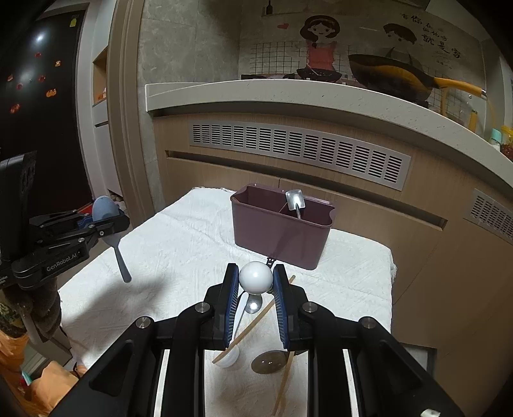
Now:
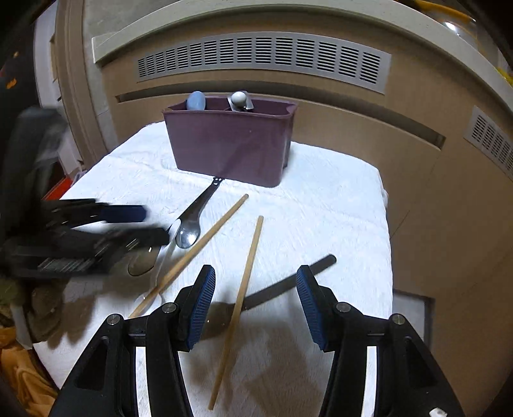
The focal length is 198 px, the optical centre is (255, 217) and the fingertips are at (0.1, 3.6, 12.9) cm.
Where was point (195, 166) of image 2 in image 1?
[252, 246]
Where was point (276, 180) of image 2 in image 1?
[315, 264]
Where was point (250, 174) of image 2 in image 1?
[296, 258]
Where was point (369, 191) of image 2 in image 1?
[380, 271]
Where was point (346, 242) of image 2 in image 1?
[360, 312]
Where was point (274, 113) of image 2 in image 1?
[322, 222]
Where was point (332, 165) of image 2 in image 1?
[355, 250]
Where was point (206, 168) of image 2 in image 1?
[262, 249]
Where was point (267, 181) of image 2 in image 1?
[308, 264]
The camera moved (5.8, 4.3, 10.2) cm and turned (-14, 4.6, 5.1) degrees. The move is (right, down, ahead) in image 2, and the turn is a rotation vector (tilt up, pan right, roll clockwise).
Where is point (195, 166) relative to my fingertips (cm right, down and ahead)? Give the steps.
In image 1: (252, 246)
Lens distortion: too large to triangulate
Depth by eye ~ 29.3 cm
Right of the camera ~ -9.4 cm
Down from the camera ~ -8.0 cm
Offset = (right, down, depth) - fingertips = (-9.4, -8.0, 29.3) - (0.1, 3.6, 12.9) = (-9.5, -11.6, 16.4) cm
If I closed now, would that point be between the fingertips? no
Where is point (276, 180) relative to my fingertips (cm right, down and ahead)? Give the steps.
In image 1: (315, 264)
Lens distortion: too large to triangulate
Depth by eye ~ 27.0 cm
Right of the camera ~ 3.0 cm
Down from the camera ~ -5.2 cm
Offset = (right, down, depth) - fingertips = (3.0, -5.2, 27.0) - (0.1, 3.6, 12.9) = (2.9, -8.8, 14.1) cm
If I closed now, would that point be between the fingertips? no
